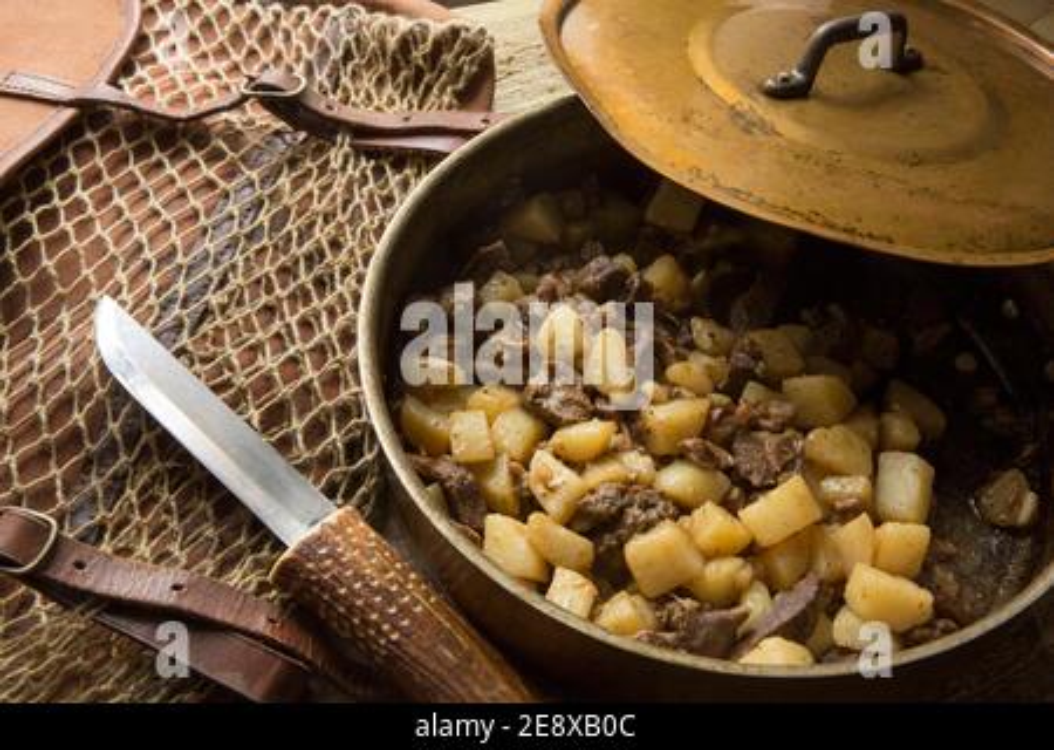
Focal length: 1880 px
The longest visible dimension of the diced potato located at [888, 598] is 1.3in.
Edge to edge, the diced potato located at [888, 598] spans 0.6in.
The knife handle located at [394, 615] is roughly 1.3in across.
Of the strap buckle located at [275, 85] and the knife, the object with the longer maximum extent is the knife.
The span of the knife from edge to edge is 1.3in.
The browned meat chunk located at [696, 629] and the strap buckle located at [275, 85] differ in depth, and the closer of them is the browned meat chunk.
